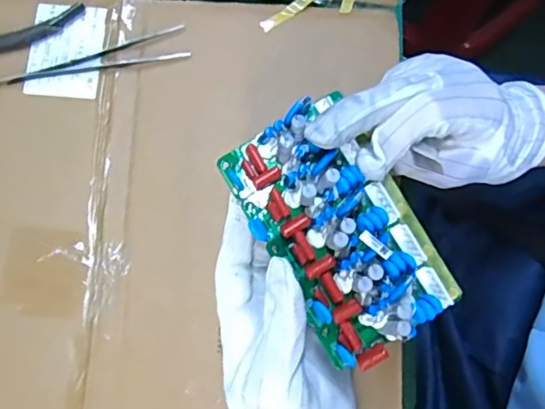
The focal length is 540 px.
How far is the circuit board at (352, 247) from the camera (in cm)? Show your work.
Opposite edges: (273, 125), (406, 341)
True span ≈ 13.1 cm
Span in pixels = √((406 − 273)² + (341 − 125)²) = 254 px
Depth = focal length × true span / span in pixels = 540 × 13.1 / 254 = 27.9 cm
